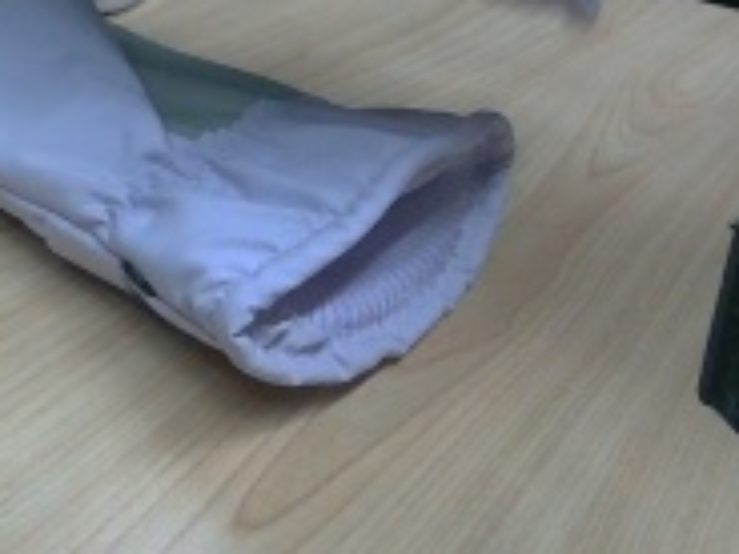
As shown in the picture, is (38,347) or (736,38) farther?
(736,38)

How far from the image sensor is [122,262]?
19.0 cm

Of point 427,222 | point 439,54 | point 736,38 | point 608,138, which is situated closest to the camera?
point 427,222

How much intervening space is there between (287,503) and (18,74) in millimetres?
143

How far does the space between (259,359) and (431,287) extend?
66 millimetres

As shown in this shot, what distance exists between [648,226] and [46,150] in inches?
6.99

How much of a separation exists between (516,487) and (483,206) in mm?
89

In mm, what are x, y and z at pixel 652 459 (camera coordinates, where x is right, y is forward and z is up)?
(57, 196, -37)

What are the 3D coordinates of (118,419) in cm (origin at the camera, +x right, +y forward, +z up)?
(-5.2, 17.8, -3.0)

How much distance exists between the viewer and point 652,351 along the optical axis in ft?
0.74

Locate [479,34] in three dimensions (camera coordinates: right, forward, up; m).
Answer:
(0.049, 0.404, 0.111)

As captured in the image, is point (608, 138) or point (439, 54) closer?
point (608, 138)

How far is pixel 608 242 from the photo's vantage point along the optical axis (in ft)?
0.87

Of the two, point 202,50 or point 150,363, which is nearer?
point 150,363

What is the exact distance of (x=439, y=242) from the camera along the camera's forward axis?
0.23 m

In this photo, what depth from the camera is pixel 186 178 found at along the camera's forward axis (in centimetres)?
20.9

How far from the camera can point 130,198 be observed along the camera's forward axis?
0.20 metres

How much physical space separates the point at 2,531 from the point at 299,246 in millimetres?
81

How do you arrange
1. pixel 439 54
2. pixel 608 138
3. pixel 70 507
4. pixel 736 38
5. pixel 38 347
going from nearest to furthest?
pixel 70 507, pixel 38 347, pixel 608 138, pixel 439 54, pixel 736 38

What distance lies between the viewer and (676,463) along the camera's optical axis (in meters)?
0.20

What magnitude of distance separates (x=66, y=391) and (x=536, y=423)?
3.98 inches

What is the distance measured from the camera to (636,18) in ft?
1.46

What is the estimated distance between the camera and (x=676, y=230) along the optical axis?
27.7 centimetres
